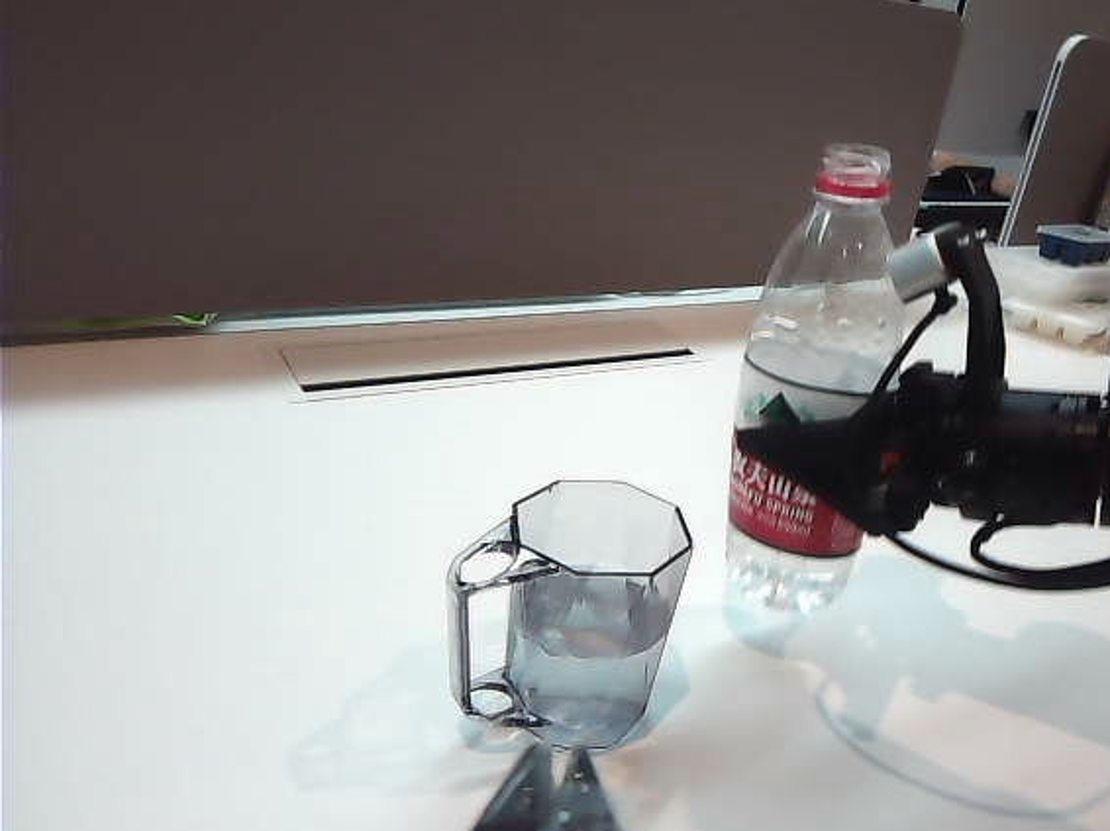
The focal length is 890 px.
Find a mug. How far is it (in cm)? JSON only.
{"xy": [599, 549], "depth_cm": 42.2}
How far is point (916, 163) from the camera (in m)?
1.11
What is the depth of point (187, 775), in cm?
37.3
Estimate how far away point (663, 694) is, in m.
0.45
